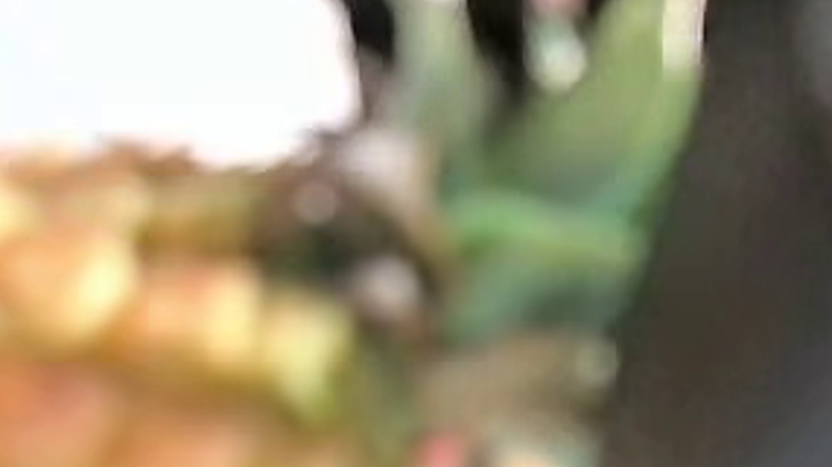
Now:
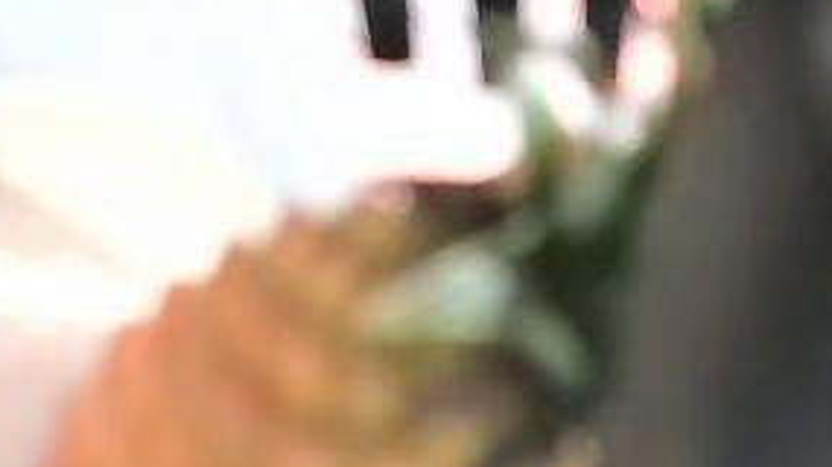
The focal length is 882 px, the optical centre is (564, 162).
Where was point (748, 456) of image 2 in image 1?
on the gripper
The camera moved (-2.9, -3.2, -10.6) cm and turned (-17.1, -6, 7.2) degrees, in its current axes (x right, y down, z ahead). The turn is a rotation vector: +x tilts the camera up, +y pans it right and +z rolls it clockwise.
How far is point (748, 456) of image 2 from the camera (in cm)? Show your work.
Match in image 1: it moves with the camera, so can't triangulate
Estimated depth: about 7.5 cm
